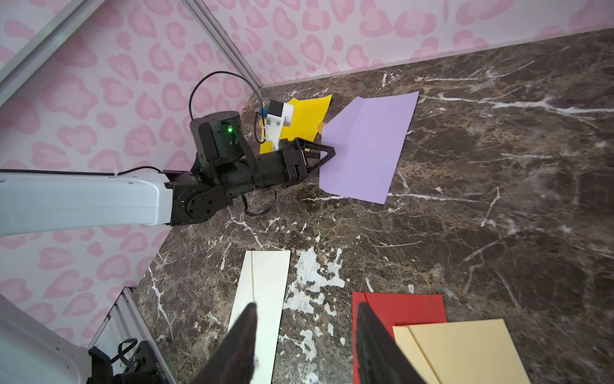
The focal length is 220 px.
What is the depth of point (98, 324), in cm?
58.4
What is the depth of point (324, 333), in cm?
30.2
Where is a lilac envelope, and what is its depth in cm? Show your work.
Location: (365, 132)
Opposite edges: (325, 127), (401, 151)
Size in the image = sqrt((401 - 325)^2 + (151 - 127)^2) = 80 px
Real size ≈ 15.2 cm
Distance = focal length * real size / size in the image = 220 * 15.2 / 80 = 41.8 cm
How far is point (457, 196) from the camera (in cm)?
29.6
